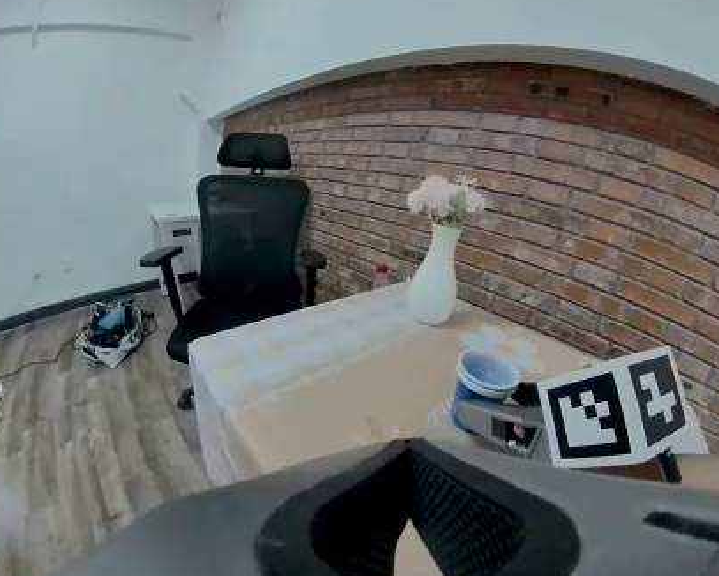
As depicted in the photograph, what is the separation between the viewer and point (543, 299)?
2.131 feet

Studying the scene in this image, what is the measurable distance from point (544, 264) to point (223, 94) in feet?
7.144

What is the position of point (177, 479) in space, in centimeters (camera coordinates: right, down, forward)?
(-71.7, 69.8, 78.8)

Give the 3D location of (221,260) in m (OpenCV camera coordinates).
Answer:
(-0.648, -0.133, 1.218)

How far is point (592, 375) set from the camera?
12.3cm

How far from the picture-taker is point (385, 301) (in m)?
0.624

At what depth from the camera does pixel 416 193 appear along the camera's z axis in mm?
494

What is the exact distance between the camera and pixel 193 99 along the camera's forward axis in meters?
1.839

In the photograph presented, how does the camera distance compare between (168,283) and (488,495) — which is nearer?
(488,495)

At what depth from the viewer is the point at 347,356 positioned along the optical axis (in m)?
0.416

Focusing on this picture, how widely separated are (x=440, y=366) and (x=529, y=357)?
0.667ft

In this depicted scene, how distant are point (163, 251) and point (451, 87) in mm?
1118

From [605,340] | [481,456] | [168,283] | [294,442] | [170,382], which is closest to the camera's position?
[481,456]

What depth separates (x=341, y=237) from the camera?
47.19 inches

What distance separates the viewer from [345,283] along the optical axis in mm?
1236

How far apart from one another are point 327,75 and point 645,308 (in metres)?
1.351

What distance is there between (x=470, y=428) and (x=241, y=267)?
1.236 meters

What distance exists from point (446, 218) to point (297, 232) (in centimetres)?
92.5

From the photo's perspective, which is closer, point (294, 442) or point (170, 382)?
point (294, 442)

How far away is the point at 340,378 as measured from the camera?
36.4cm

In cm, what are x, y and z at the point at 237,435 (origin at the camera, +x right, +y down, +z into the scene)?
(-14.4, 16.5, 27.3)

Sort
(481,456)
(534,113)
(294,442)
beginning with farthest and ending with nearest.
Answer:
(534,113)
(294,442)
(481,456)

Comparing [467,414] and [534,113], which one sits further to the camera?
[534,113]
